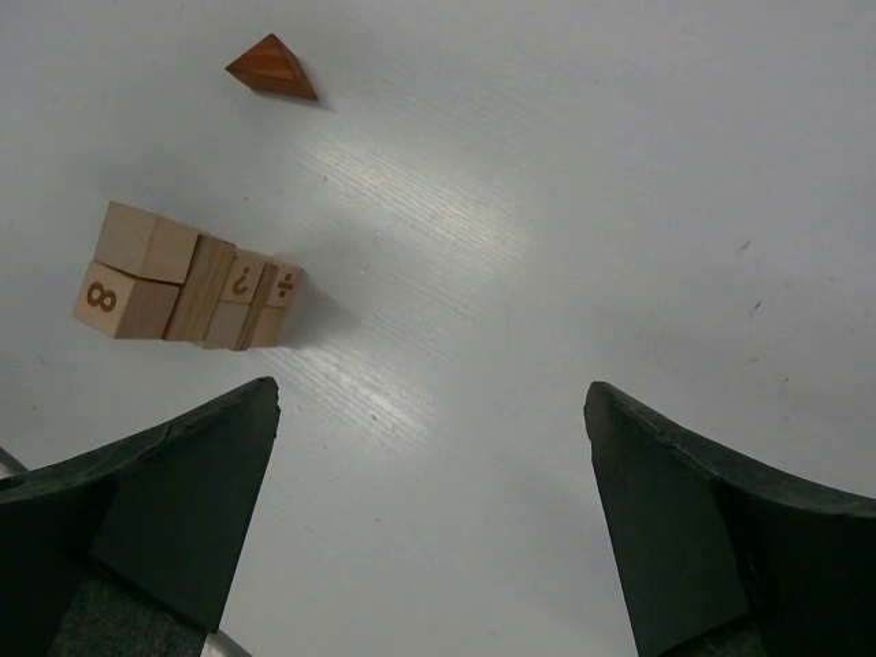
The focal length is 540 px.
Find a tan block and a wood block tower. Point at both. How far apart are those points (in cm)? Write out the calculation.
Tan block: pixel (119, 304), depth ≈ 24.9 cm
Wood block tower: pixel (162, 281), depth ≈ 26.5 cm
Difference across the image ≈ 1.7 cm
Depth difference = 26.5 - 24.9 = 1.6 cm
Distance = √(difference across the image² + depth difference²) = √(1.7² + 1.6²) = 2.3 cm
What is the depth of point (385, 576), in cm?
35.3
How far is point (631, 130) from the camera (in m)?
0.324
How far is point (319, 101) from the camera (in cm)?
37.7
